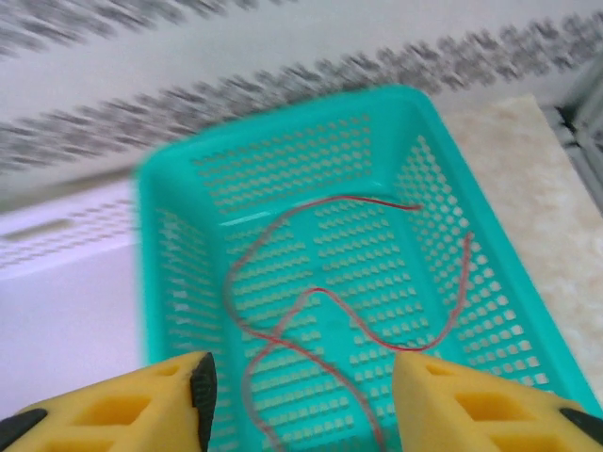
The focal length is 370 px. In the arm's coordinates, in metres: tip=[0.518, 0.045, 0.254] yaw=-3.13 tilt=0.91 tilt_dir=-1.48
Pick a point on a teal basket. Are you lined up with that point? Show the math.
Teal basket: at (214, 187)
Where the gripper would land if it went straight down: (331, 397)
Gap right in the image ≈ -0.106 m
Gap up in the image ≈ 0.185 m
Image right, in the arm's axes = (cos(yaw), sin(yaw)) = (cos(-3.13), sin(-3.13)) = (-1.000, -0.012)
Image up, in the arm's axes = (-sin(yaw), cos(yaw)) = (0.012, -1.000)
Move = gap right × image right + gap up × image up = -0.106 × (-1.000, -0.012) + 0.185 × (0.012, -1.000) = (0.108, -0.184) m
Goal = tip + move = (0.518, 0.045) + (0.108, -0.184) = (0.626, -0.139) m
Length of the move = √(0.108² + (-0.184)²) = 0.213 m
Lined up (within 0.02 m)? 0.213 ≥ 0.02, so no
